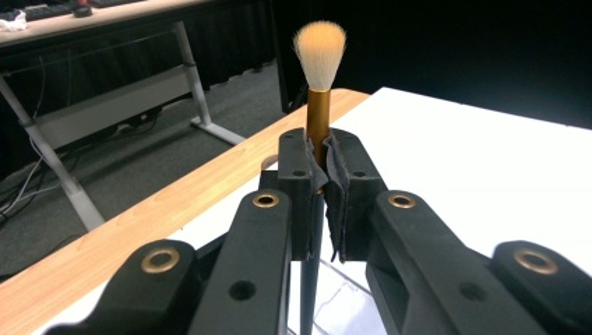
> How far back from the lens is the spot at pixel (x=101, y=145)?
1769 millimetres
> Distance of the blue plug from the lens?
can't see any blue plug
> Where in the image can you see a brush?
(x=319, y=105)
